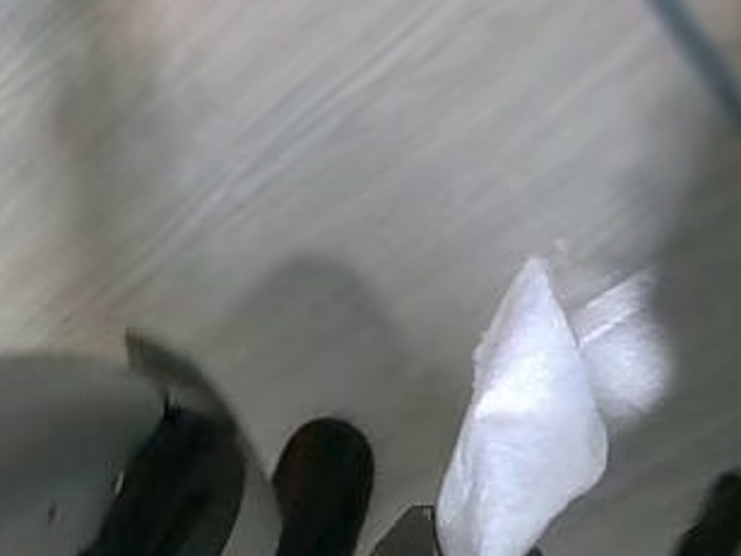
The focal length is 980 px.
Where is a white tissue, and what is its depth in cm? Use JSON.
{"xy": [530, 448], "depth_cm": 7.9}
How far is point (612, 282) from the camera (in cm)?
58.0
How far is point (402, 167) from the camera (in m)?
0.607
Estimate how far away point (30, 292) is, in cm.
68.6
